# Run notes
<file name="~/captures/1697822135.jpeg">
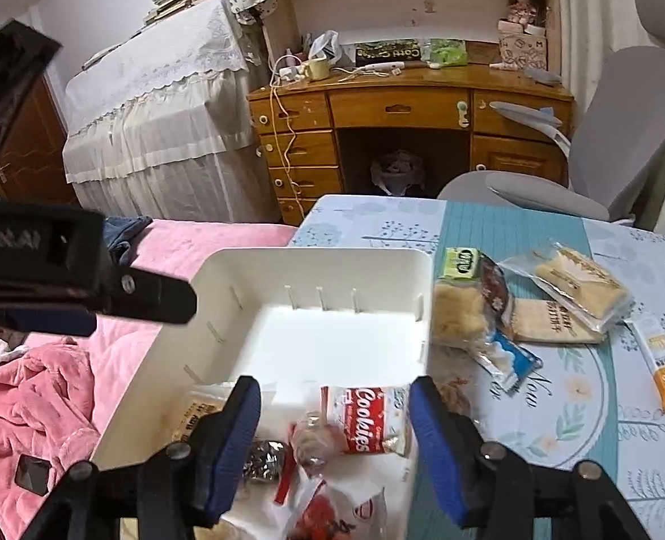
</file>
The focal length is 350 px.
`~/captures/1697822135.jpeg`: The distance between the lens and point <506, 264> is 37.0 centimeters.
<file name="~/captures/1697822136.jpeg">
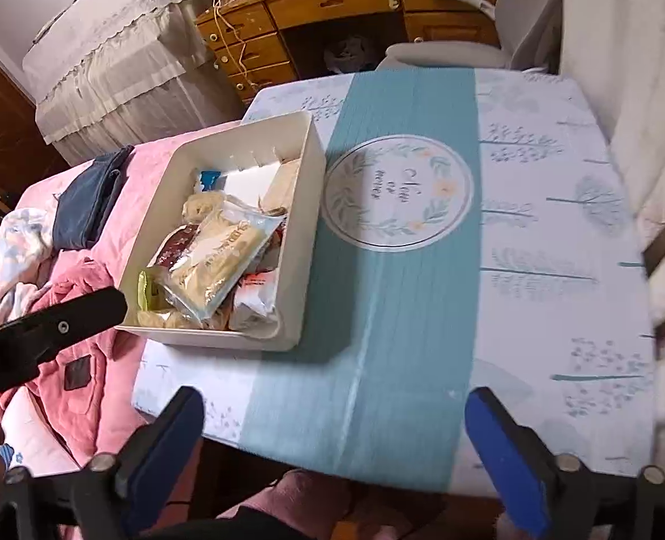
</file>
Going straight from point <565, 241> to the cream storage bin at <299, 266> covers 31.7 centimeters.
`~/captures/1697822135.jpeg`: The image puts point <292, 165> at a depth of 137.5 centimeters.
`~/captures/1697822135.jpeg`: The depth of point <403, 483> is 23.7 centimeters.
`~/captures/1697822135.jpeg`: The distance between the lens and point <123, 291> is 9.0 centimeters.
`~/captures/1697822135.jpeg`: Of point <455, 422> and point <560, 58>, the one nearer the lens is point <455, 422>.
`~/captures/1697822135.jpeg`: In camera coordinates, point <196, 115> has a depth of 124.6 centimeters.
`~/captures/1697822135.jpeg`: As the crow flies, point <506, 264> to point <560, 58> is 115.9 centimeters.
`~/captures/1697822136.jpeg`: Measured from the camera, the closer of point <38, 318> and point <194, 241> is point <38, 318>.
